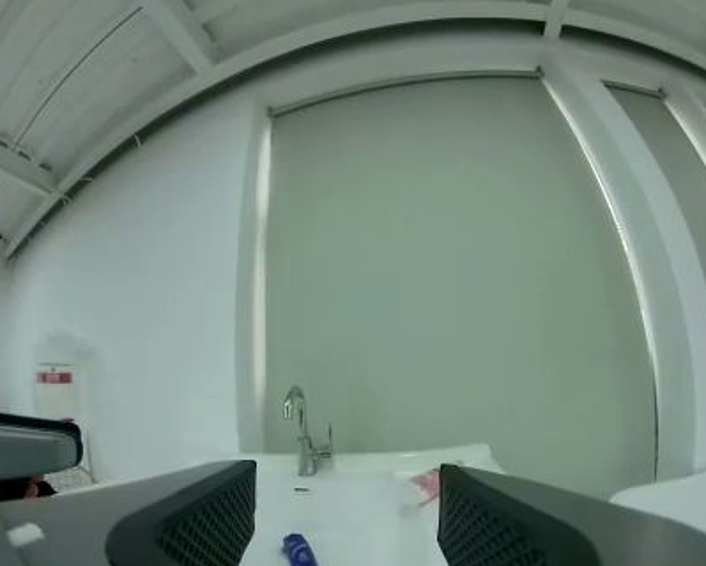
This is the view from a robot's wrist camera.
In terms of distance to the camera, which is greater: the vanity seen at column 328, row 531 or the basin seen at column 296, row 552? The vanity.
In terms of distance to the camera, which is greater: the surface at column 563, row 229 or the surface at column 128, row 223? The surface at column 128, row 223.
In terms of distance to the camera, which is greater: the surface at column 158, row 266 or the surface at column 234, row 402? The surface at column 158, row 266.
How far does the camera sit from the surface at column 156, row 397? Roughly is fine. 846 millimetres.
